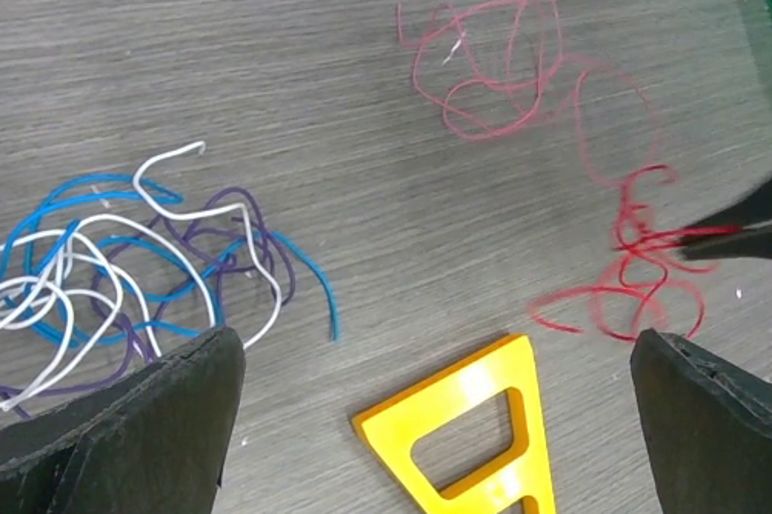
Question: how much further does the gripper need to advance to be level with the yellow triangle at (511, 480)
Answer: 0.045 meters

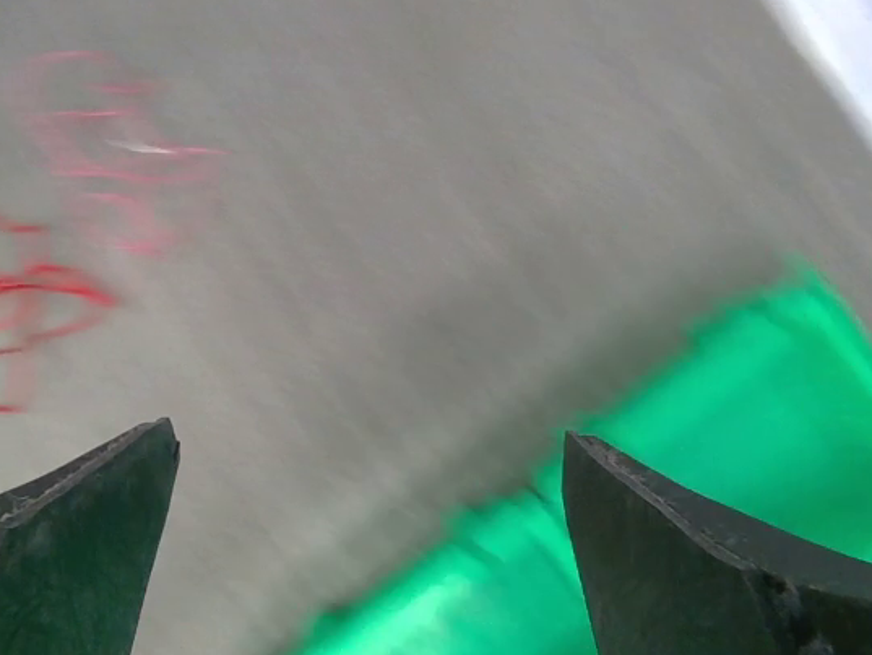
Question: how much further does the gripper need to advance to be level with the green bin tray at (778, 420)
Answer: 0.130 meters

